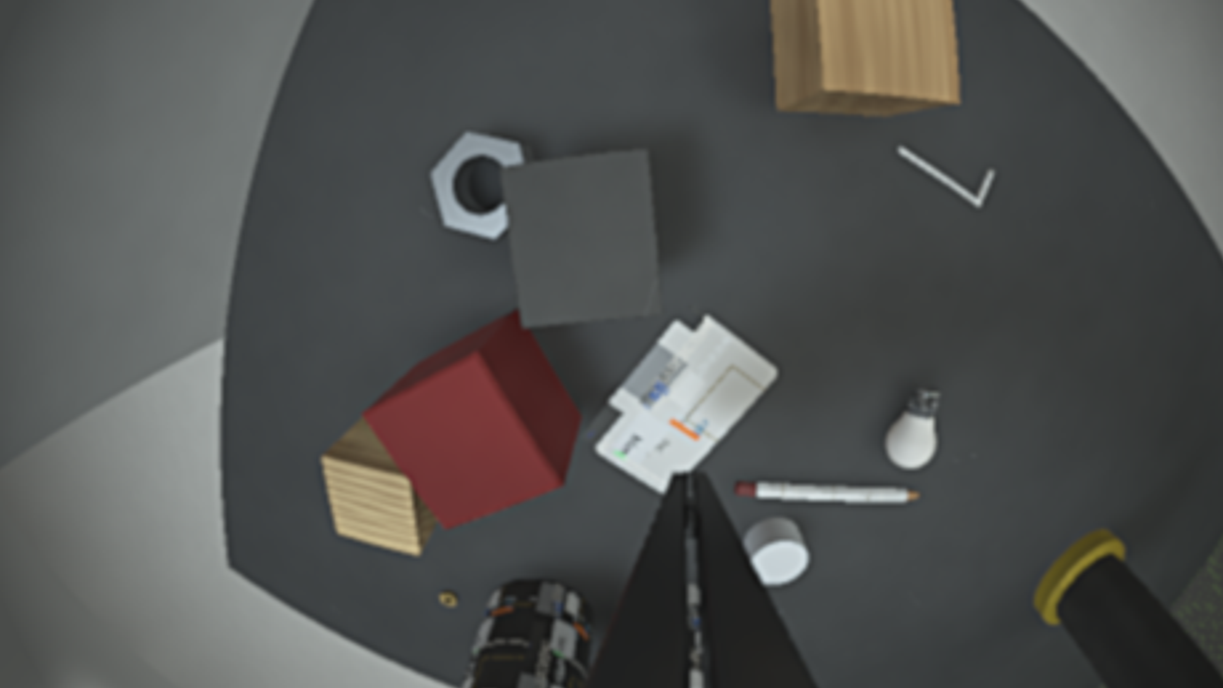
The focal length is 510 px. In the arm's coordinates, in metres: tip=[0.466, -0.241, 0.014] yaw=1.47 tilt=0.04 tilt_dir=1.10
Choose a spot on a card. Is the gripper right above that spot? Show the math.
Card: at (679, 399)
Spot straight below the gripper: (680, 417)
Gap right in the picture ≈ -0.001 m
Gap up in the picture ≈ 0.010 m
Picture right, in the arm's axes = (cos(yaw), sin(yaw)) = (cos(1.47), sin(1.47)) = (0.101, 0.995)
Picture up, in the arm's axes = (-sin(yaw), cos(yaw)) = (-0.995, 0.101)
Move = gap right × picture right + gap up × picture up = -0.001 × (0.101, 0.995) + 0.010 × (-0.995, 0.101) = (-0.010, 0.000) m
Goal = tip + move = (0.466, -0.241) + (-0.010, 0.000) = (0.456, -0.241) m
Length of the move = √((-0.010)² + 0.000²) = 0.010 m
Lined up (within 0.02 m)? 0.010 < 0.02, so yes
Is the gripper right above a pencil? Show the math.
Pencil: at (822, 492)
Spot straight below the gripper: (680, 417)
Gap right in the picture ≈ 0.077 m
Gap up in the picture ≈ -0.043 m
Picture right, in the arm's axes = (cos(yaw), sin(yaw)) = (cos(1.47), sin(1.47)) = (0.101, 0.995)
Picture up, in the arm's axes = (-sin(yaw), cos(yaw)) = (-0.995, 0.101)
Move = gap right × picture right + gap up × picture up = 0.077 × (0.101, 0.995) + (-0.043) × (-0.995, 0.101) = (0.051, 0.072) m
Goal = tip + move = (0.466, -0.241) + (0.051, 0.072) = (0.517, -0.169) m
Length of the move = √(0.051² + 0.072²) = 0.088 m
Lined up (within 0.02 m)? 0.088 ≥ 0.02, so no
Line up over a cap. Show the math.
Cap: at (777, 551)
Spot straight below the gripper: (680, 417)
Gap right in the picture ≈ 0.052 m
Gap up in the picture ≈ -0.069 m
Picture right, in the arm's axes = (cos(yaw), sin(yaw)) = (cos(1.47), sin(1.47)) = (0.101, 0.995)
Picture up, in the arm's axes = (-sin(yaw), cos(yaw)) = (-0.995, 0.101)
Move = gap right × picture right + gap up × picture up = 0.052 × (0.101, 0.995) + (-0.069) × (-0.995, 0.101) = (0.074, 0.045) m
Goal = tip + move = (0.466, -0.241) + (0.074, 0.045) = (0.540, -0.196) m
Length of the move = √(0.074² + 0.045²) = 0.087 m
Lined up to begin with (within 0.02 m)? 0.087 ≥ 0.02, so no
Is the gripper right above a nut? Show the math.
Nut: at (458, 181)
Spot straight below the gripper: (680, 417)
Gap right in the picture ≈ -0.095 m
Gap up in the picture ≈ 0.110 m
Picture right, in the arm's axes = (cos(yaw), sin(yaw)) = (cos(1.47), sin(1.47)) = (0.101, 0.995)
Picture up, in the arm's axes = (-sin(yaw), cos(yaw)) = (-0.995, 0.101)
Move = gap right × picture right + gap up × picture up = -0.095 × (0.101, 0.995) + 0.110 × (-0.995, 0.101) = (-0.119, -0.083) m
Goal = tip + move = (0.466, -0.241) + (-0.119, -0.083) = (0.347, -0.324) m
Length of the move = √((-0.119)² + (-0.083)²) = 0.145 m
Lined up (within 0.02 m)? 0.145 ≥ 0.02, so no
